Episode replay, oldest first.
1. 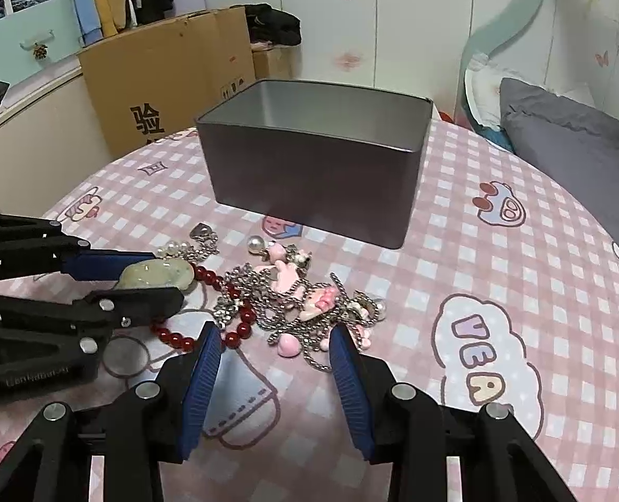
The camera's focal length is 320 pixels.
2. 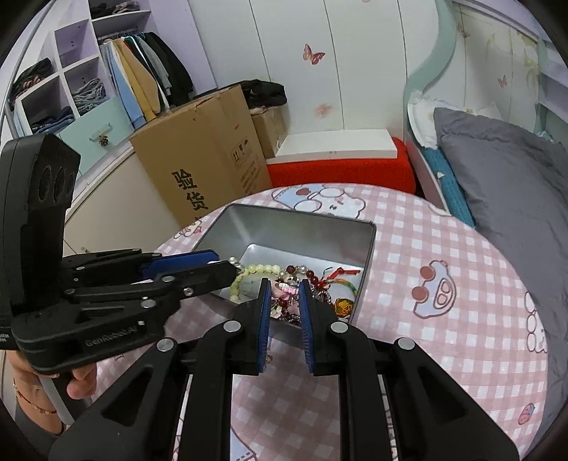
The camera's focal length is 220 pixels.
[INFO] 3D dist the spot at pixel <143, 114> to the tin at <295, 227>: 107.7 cm.
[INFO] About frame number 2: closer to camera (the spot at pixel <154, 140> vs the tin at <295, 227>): The tin at <295, 227>.
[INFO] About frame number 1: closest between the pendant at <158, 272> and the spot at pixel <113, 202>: The pendant at <158, 272>.
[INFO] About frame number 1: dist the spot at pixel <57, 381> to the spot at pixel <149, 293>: 7.0 cm.
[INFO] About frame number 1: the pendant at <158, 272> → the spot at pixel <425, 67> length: 139.4 cm.
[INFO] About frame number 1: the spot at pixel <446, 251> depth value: 19.2 cm.
